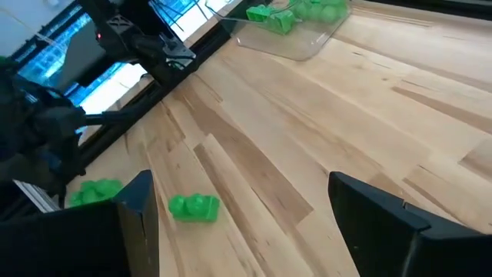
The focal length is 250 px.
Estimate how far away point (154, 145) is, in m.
0.51
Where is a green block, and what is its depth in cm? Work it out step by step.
Position in the image: (195, 208)
Opposite edges: (168, 207), (217, 207)
Apparent span = 217 - 168 = 49 px
Physical span ≈ 6.7 cm
Depth = focal length × physical span / apparent span = 250 × 6.7 / 49 = 34.2 cm
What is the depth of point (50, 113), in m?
0.38
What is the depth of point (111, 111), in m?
0.57
